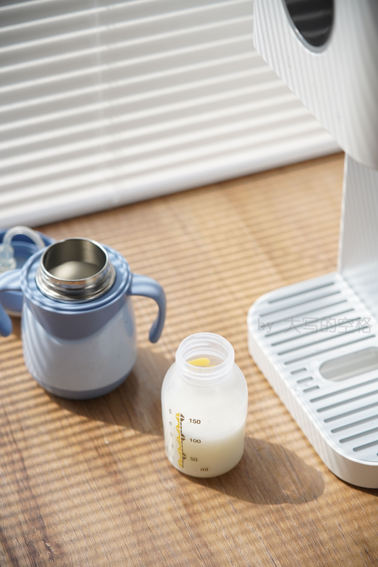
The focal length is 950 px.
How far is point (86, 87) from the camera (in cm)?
89.5
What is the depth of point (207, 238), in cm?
90.8
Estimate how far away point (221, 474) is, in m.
0.70
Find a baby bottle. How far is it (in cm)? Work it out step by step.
Location: (204, 406)
Opposite edges: (203, 475), (204, 333)
Size in the image = sqrt((204 - 203)**2 + (475 - 333)**2) = 142 px
True size ~ 10.0 cm
Distance from the camera = focal length * true size / size in the image = 950 * 10.0 / 142 = 66.9 cm
